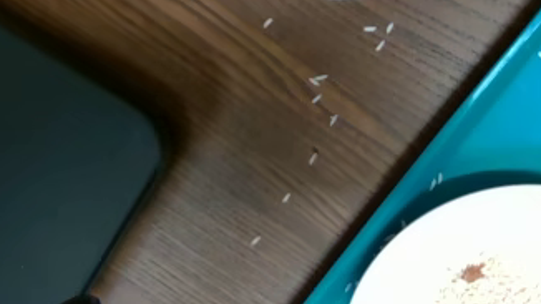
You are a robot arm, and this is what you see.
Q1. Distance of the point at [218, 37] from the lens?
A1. 27.8 centimetres

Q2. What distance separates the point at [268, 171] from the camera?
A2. 29.0 centimetres

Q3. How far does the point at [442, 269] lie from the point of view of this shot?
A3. 27.5 centimetres

